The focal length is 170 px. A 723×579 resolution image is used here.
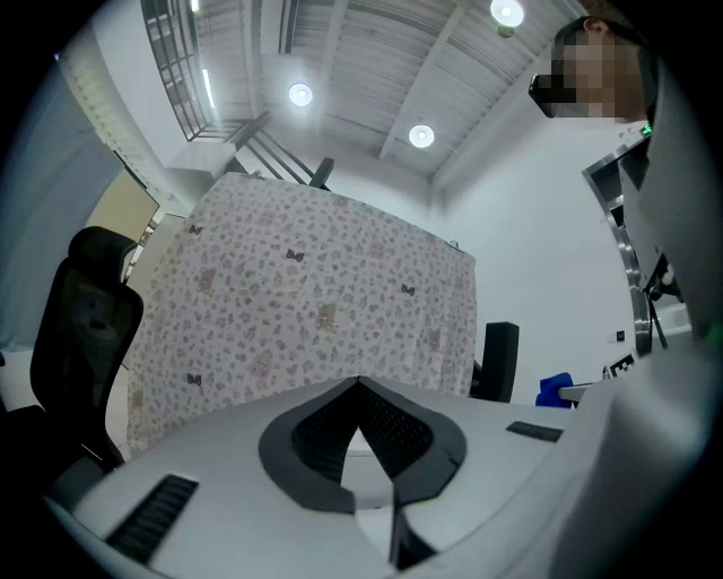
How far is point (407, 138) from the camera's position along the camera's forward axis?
3576mm

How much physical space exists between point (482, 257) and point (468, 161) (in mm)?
2863

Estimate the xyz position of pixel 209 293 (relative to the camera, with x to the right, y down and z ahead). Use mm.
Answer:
(-715, 26, 637)

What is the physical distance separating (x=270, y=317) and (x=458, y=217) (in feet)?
13.54

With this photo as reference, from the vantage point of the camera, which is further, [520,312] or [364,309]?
[520,312]

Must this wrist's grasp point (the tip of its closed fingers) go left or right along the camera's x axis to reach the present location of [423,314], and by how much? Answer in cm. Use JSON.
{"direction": "right", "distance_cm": 32.5}

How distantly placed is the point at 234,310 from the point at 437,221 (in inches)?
181.20

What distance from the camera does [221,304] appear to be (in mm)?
644

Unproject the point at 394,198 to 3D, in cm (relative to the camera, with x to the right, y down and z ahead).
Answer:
(78.1, -219.6, 386.9)

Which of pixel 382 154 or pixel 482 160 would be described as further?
pixel 382 154

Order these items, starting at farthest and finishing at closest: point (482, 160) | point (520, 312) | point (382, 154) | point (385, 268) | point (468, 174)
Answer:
point (382, 154), point (468, 174), point (482, 160), point (520, 312), point (385, 268)

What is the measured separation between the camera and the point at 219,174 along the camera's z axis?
1.82m

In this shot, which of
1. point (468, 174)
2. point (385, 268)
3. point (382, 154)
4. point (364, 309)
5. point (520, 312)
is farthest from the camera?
point (382, 154)

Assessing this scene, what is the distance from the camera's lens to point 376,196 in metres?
3.70

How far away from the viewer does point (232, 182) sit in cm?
78.1

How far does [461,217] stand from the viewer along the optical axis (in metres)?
3.32

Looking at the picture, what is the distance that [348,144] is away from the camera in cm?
387.5

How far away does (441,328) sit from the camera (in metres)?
0.93

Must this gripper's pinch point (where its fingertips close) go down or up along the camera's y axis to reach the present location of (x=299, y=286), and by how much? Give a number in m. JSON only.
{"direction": "up", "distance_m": 0.059}

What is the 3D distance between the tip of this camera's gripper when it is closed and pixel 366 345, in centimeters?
69.9

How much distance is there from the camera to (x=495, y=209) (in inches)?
97.23

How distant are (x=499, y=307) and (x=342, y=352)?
2475 millimetres

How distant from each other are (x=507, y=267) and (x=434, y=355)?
7.413 feet

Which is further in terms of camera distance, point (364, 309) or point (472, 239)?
point (472, 239)

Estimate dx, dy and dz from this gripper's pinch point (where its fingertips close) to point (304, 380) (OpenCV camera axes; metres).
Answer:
(-0.259, 0.345, 0.549)

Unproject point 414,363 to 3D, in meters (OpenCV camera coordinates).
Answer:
(0.265, 0.395, 0.825)

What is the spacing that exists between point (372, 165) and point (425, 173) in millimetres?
1746
